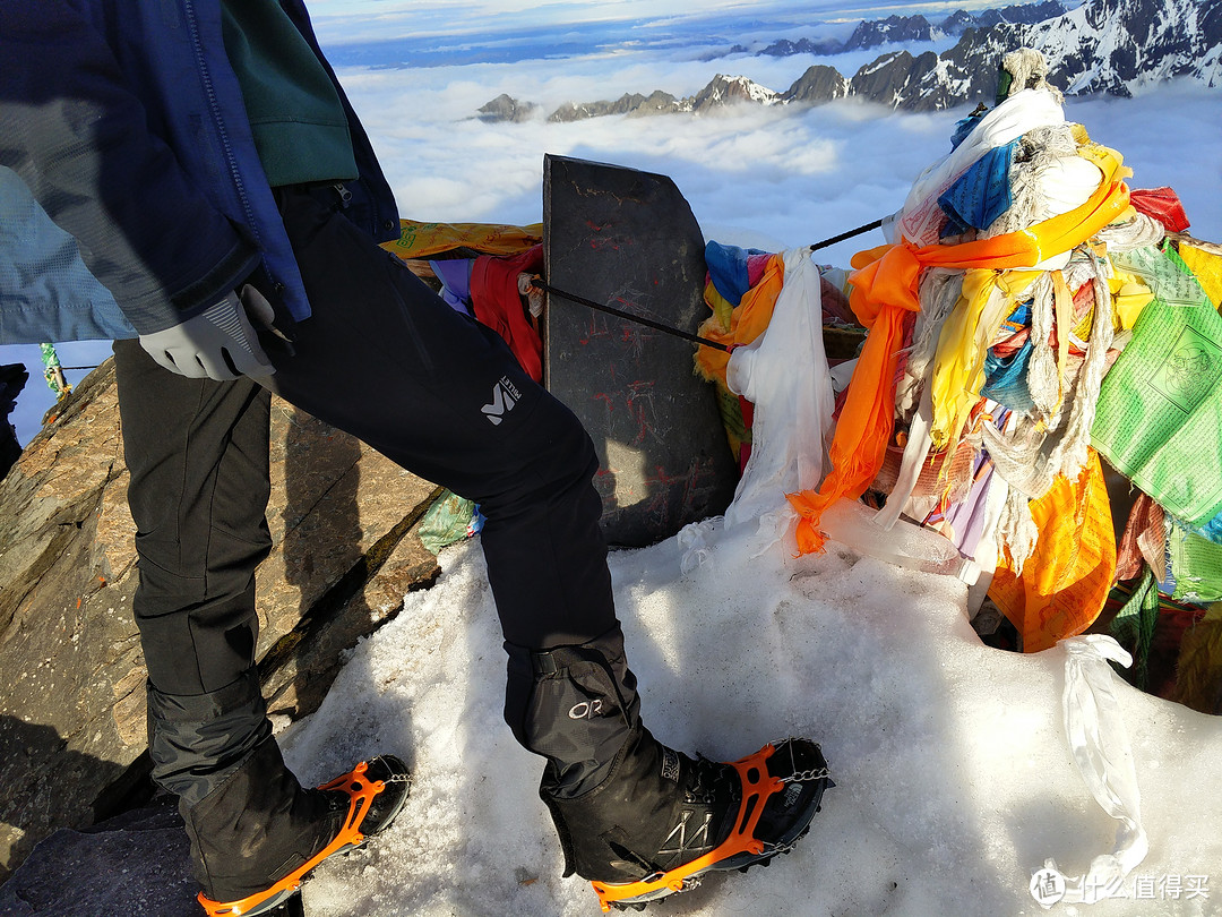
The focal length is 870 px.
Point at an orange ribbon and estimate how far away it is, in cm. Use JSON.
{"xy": [886, 330], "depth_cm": 126.6}
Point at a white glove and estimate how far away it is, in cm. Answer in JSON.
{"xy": [215, 340], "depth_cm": 75.2}
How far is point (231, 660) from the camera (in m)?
0.995
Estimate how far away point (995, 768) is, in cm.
109.4
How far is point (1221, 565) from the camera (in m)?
1.186
